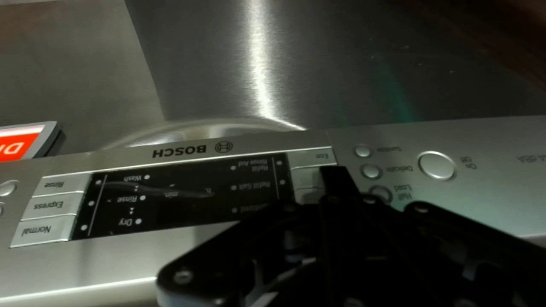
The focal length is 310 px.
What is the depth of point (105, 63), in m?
0.357
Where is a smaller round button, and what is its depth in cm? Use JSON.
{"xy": [363, 152], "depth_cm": 19.7}
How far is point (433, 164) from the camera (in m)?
0.190
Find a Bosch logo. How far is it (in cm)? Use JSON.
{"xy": [224, 146], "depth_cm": 20.3}
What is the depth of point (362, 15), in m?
0.448
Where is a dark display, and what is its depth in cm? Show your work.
Position in the image: (194, 193)
Endpoints: (81, 206), (291, 182)
Apparent span = √((291 - 81)² + (206 - 182)²) = 211 px
True span ≈ 11.9 cm
Depth = focal length · true span / apparent span = 310 · 11.9 / 211 = 17.5 cm
